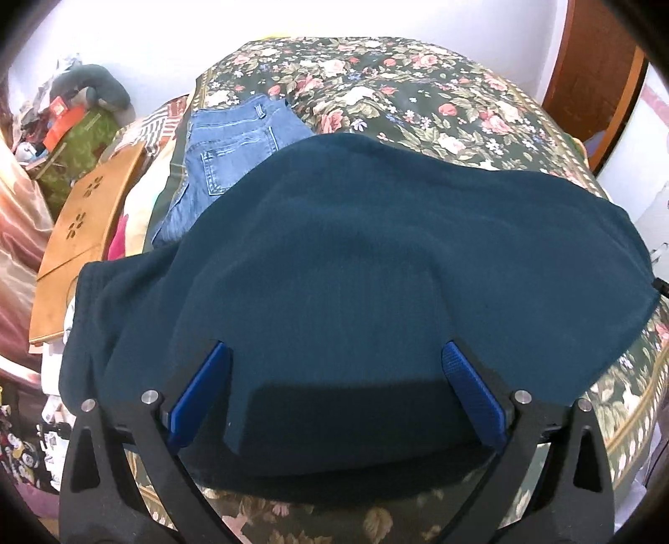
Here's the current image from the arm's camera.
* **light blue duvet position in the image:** not in frame
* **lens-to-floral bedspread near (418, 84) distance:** 295 millimeters
